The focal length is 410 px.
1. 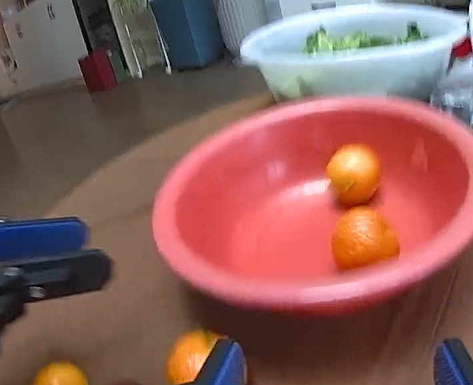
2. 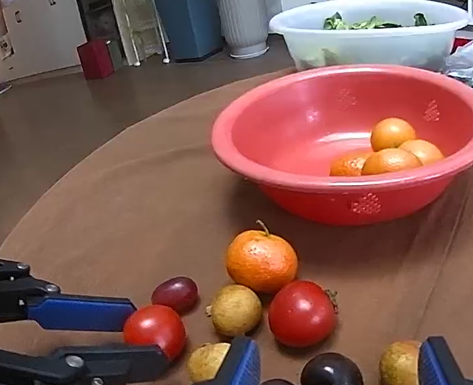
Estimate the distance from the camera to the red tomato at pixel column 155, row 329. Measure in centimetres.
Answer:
19 cm.
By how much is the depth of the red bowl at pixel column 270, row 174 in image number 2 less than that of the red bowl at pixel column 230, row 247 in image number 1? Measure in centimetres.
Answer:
5 cm.
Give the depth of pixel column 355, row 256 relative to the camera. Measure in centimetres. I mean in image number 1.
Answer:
21 cm.
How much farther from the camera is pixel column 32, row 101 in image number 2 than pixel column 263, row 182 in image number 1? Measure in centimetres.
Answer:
297 cm.
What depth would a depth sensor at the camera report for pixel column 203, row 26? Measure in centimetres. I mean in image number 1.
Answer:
246 cm.
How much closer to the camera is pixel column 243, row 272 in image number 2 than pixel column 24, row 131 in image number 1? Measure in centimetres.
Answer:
283 cm.
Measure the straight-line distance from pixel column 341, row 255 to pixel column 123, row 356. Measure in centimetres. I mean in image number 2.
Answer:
14 cm.
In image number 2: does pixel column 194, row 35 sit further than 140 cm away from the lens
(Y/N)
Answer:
Y.
